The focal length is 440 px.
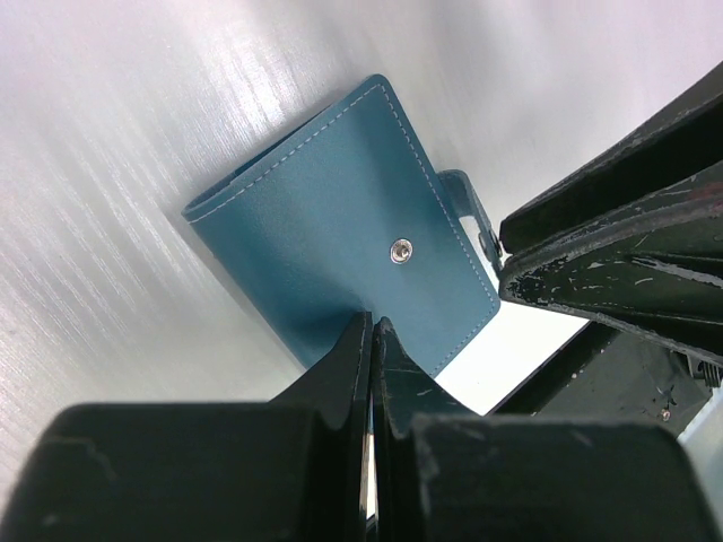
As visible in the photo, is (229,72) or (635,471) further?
(229,72)

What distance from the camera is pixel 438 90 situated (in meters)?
0.162

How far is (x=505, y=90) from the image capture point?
0.579 feet

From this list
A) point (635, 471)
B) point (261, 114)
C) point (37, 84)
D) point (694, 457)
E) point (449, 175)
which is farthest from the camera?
point (694, 457)

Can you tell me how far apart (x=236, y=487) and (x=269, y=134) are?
123 millimetres

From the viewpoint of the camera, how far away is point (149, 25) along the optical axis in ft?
0.380

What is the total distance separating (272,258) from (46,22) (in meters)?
0.079

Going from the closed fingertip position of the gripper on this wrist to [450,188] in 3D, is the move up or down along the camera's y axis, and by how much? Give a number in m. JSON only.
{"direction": "up", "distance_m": 0.049}

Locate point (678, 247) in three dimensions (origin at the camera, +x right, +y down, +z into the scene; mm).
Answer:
(74, -6, 103)

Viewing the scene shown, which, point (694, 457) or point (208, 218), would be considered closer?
point (208, 218)

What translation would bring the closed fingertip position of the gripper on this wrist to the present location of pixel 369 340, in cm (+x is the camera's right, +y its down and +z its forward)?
(0.0, 0.0, -2.8)

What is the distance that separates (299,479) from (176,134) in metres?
0.117

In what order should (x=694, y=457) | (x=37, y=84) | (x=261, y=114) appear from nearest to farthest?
(x=37, y=84)
(x=261, y=114)
(x=694, y=457)

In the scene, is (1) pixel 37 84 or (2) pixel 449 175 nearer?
(1) pixel 37 84

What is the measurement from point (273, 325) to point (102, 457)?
0.353 ft

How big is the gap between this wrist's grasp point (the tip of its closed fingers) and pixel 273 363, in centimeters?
3.6

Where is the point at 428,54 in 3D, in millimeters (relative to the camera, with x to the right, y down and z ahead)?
(22, -78, 157)

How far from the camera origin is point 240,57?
0.128 metres

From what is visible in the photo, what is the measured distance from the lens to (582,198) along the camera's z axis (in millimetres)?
126

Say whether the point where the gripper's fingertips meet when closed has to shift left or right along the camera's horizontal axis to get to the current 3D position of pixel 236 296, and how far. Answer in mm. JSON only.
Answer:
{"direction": "left", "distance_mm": 43}

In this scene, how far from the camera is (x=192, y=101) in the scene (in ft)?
0.409

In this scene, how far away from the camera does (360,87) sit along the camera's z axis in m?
0.134

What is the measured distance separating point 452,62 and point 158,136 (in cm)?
10.6

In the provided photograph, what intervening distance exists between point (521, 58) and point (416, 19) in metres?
0.052

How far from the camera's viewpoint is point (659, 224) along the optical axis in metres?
0.099

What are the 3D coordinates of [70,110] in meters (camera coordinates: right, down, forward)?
(-0.076, -0.041, 0.112)

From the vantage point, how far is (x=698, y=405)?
0.999 feet
